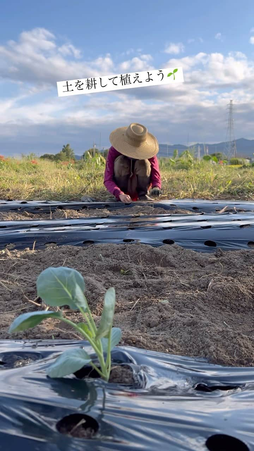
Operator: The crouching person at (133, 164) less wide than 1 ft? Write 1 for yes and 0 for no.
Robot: 0
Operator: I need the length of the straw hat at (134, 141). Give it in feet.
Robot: 1.4 ft
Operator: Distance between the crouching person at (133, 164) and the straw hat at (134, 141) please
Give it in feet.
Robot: 0.8 ft
